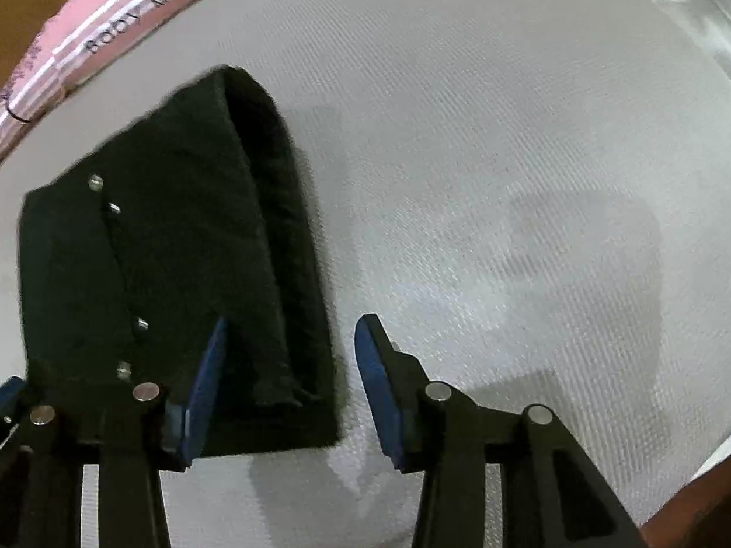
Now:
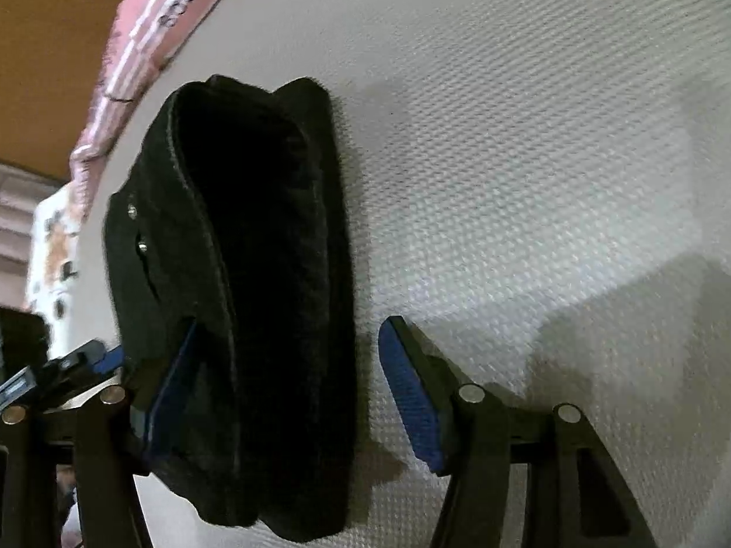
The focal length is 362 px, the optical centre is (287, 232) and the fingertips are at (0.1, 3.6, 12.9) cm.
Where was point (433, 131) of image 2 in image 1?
[364, 148]
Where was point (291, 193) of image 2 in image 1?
[276, 192]
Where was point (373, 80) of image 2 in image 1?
[307, 105]
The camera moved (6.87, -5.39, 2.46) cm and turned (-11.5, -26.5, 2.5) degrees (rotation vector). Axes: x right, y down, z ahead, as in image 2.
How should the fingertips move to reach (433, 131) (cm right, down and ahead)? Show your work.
Same point in image 1: (364, 148)
Lens distortion: significant, but it mostly cancels in the depth
Without the rotation = (364, 148) rotated by (11.5, 26.5, -2.5) degrees = (586, 22)
Parallax in x = 586 - 433 = 153 px
Pixels from centre = 586 - 287 = 299 px
Depth = (focal length × move right - pixels from centre × move ahead) / parallax = (362 × 6.87 - 299 × 2.46) / 153 = (2486.94 - 735.54) / 153 = 1751.4 / 153 = 11.4 cm
Right of the camera ≈ 5.0 cm
Down from the camera ≈ -3.5 cm
Offset = (right, down, depth) - fingertips = (5.0, -3.5, 11.4) - (0.1, 3.6, 12.9) = (4.9, -7.1, -1.5) cm
Between the fingers? no
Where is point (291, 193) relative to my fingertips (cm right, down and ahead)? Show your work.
Same point in image 1: (276, 192)
Lens distortion: small
Without the rotation = (276, 192) rotated by (11.5, 26.5, -2.5) degrees = (454, 103)
Parallax in x = 454 - 291 = 163 px
Pixels from centre = 454 - 287 = 167 px
Depth = (focal length × move right - pixels from centre × move ahead) / parallax = (362 × 6.87 - 167 × 2.46) / 163 = (2486.94 - 410.82) / 163 = 2076.12 / 163 = 12.7 cm
Right of the camera = (x - centre x) × depth / focal length = (291 - 287) × 12.7 / 362 = 0.1 cm
Down from the camera = (y - centre y) × depth / focal length = (193 - 232) × 12.7 / 362 = -1.4 cm
Offset = (right, down, depth) - fingertips = (0.1, -1.4, 12.7) - (0.1, 3.6, 12.9) = (0.0, -5.0, -0.2) cm
Between the fingers? no
